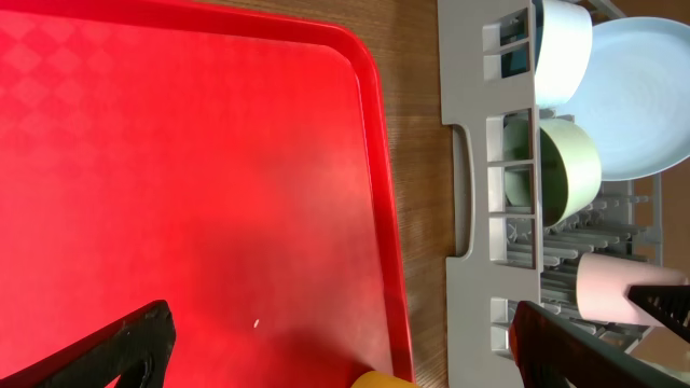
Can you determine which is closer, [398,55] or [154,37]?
[154,37]

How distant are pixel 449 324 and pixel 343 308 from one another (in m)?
0.150

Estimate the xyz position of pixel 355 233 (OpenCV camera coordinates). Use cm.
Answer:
(0.9, 3.6, 32.0)

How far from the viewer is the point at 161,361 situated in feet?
0.292

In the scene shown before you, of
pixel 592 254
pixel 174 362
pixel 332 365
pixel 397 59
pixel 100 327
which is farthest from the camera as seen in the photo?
pixel 592 254

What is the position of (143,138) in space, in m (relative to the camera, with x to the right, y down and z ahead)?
(-0.127, -0.035, 0.219)

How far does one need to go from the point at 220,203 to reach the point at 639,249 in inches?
28.36

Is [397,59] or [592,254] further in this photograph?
[592,254]

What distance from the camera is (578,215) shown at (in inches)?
22.78

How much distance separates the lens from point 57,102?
19.4 centimetres

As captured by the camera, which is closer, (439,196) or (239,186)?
(239,186)

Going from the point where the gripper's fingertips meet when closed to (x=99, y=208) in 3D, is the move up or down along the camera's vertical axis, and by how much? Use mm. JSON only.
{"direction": "up", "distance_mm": 25}

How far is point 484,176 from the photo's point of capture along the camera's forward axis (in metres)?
0.359

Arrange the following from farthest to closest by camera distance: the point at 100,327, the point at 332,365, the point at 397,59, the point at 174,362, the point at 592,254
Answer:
the point at 592,254 → the point at 397,59 → the point at 332,365 → the point at 174,362 → the point at 100,327

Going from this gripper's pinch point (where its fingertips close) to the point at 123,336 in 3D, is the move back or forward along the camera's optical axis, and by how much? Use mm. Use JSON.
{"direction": "back", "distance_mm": 21}

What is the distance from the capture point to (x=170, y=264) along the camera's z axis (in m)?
0.228

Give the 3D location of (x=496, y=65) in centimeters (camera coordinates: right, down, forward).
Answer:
(15.3, -13.1, 35.2)

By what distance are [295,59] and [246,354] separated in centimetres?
23.2

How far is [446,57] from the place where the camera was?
39.2 centimetres

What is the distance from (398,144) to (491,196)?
108 millimetres

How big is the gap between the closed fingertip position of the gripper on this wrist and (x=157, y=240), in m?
0.175

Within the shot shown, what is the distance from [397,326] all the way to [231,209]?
19.8 centimetres

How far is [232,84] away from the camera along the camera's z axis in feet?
0.831

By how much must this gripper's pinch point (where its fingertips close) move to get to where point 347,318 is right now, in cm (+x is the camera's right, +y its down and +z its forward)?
(0.3, 7.8, 21.8)

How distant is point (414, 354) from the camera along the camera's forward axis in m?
0.369

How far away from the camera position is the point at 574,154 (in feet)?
1.028

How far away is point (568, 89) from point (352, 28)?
219mm
